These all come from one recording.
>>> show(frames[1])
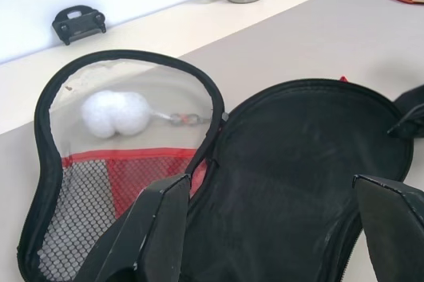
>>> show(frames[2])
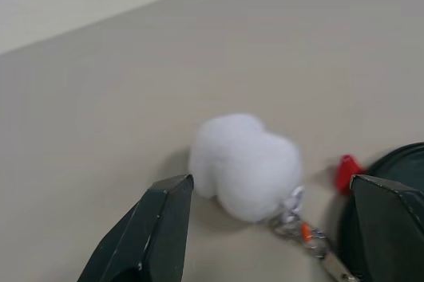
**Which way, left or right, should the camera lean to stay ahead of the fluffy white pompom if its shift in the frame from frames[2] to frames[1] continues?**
left

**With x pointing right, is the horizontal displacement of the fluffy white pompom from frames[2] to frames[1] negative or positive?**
negative

